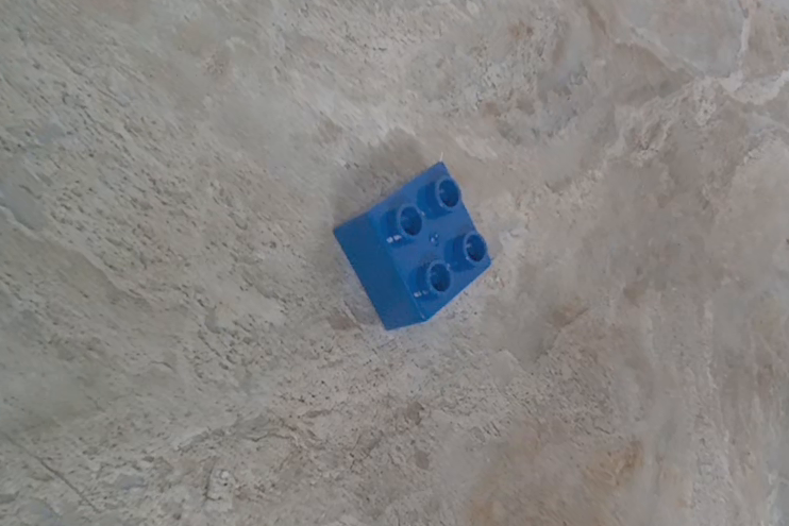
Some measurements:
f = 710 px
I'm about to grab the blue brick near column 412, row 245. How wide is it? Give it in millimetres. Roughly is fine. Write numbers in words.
thirty-five millimetres
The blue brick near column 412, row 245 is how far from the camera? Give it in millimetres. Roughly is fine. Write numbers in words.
one hundred eighty-nine millimetres
